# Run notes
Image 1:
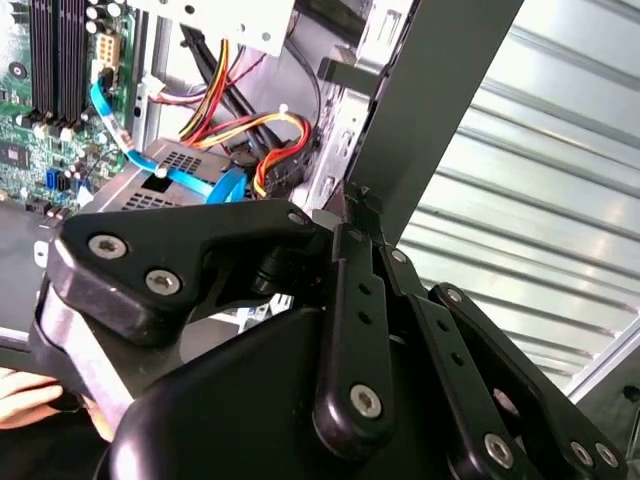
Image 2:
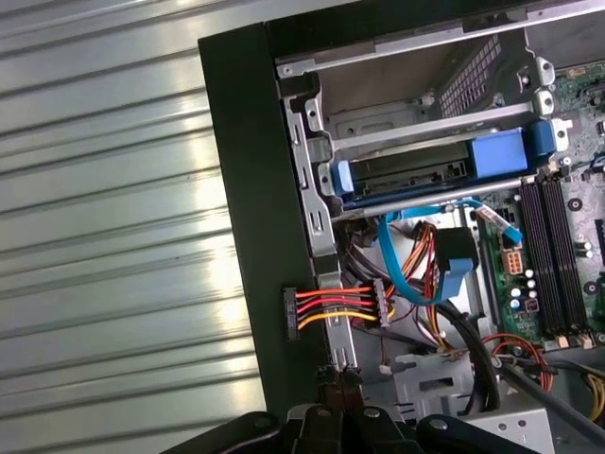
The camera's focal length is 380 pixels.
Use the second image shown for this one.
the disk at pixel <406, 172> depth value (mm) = 200
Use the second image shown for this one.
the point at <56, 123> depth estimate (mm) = 372
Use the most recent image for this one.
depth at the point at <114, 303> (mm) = 368
